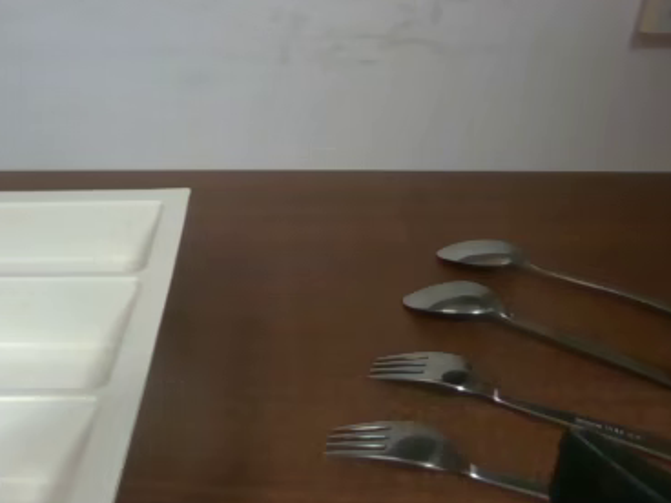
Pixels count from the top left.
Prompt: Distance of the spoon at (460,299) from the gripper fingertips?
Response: ~336 millimetres

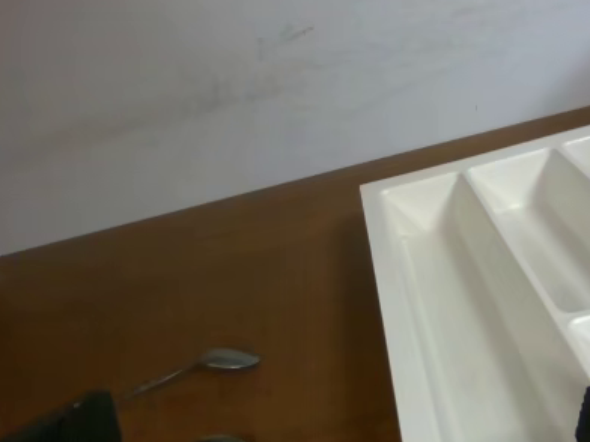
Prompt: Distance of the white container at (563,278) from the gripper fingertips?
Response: ~306 millimetres

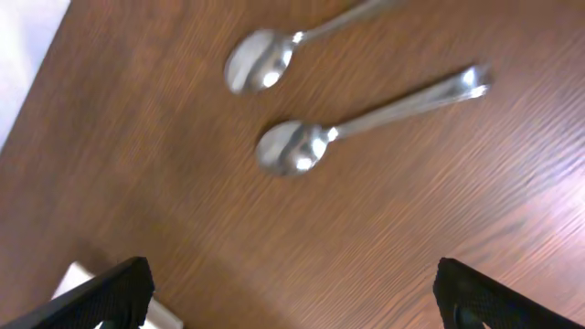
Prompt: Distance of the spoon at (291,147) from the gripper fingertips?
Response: ~159 millimetres

